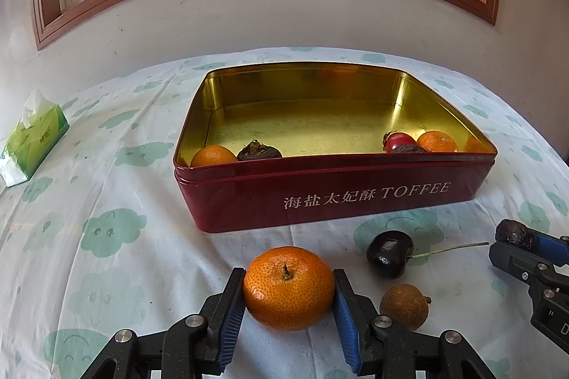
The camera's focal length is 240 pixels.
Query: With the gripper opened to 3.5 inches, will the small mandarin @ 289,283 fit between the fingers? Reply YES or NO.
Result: YES.
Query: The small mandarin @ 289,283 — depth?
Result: 3.8 inches.
